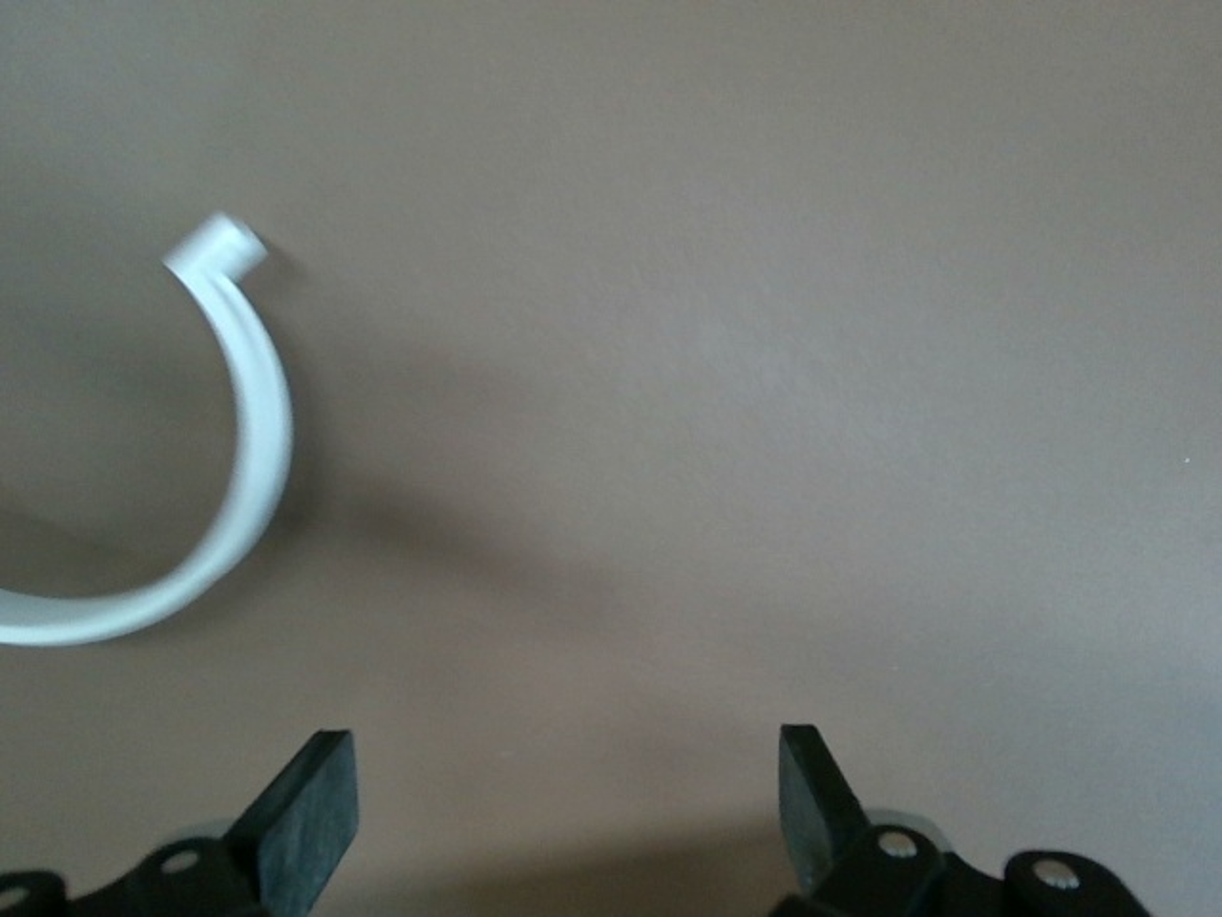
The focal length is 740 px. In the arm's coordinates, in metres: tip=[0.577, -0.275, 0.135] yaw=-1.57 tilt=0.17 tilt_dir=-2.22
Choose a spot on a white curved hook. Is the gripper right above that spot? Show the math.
White curved hook: pixel (241, 438)
Where the gripper would land: (545, 558)
Gap right in the image ~ -0.111 m
Gap up in the image ~ 0.054 m
Image right, in the arm's axes = (cos(yaw), sin(yaw)) = (cos(-1.57), sin(-1.57)) = (0.001, -1.000)
Image up, in the arm's axes = (-sin(yaw), cos(yaw)) = (1.000, 0.001)
Move = gap right * image right + gap up * image up = -0.111 * (0.001, -1.000) + 0.054 * (1.000, 0.001) = (0.054, 0.111) m
Goal = tip + move = (0.577, -0.275) + (0.054, 0.111) = (0.631, -0.164) m
Length of the move = sqrt(0.054**2 + 0.111**2) = 0.123 m
Lined up (within 0.02 m)? 0.123 >= 0.02, so no
